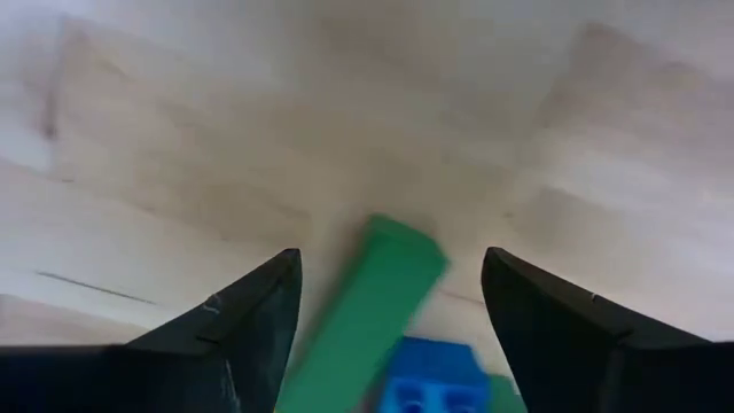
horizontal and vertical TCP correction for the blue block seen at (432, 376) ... right 0.012 m, down 0.039 m
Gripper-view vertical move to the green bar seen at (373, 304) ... down
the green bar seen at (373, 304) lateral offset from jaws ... left 0.008 m
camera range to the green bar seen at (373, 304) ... 0.115 m
